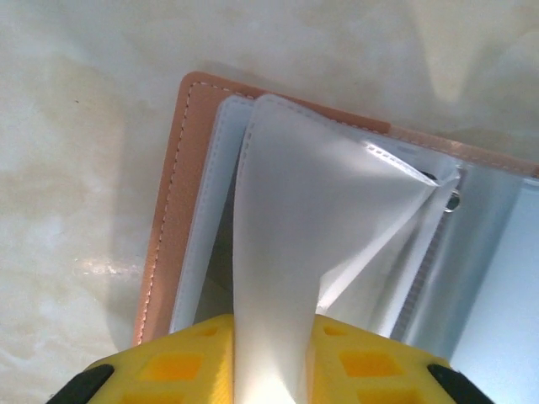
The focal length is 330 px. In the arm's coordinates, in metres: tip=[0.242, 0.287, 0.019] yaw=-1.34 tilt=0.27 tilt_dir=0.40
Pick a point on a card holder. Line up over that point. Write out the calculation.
Card holder: pixel (173, 194)
Spot straight below the gripper: (271, 330)
Offset right in the picture: about -0.029 m
Offset up in the picture: about 0.038 m
Picture right, in the arm's axes = (cos(yaw), sin(yaw)) = (cos(-1.34), sin(-1.34)) = (0.229, -0.973)
Picture up, in the arm's axes = (-sin(yaw), cos(yaw)) = (0.973, 0.229)
Move = offset right * picture right + offset up * picture up = -0.029 * (0.229, -0.973) + 0.038 * (0.973, 0.229) = (0.030, 0.037) m
Target = tip + move = (0.242, 0.287) + (0.030, 0.037) = (0.272, 0.324) m
Length of the move = sqrt(0.030^2 + 0.037^2) = 0.048 m
Already lined up (within 0.02 m)? 0.048 >= 0.02, so no
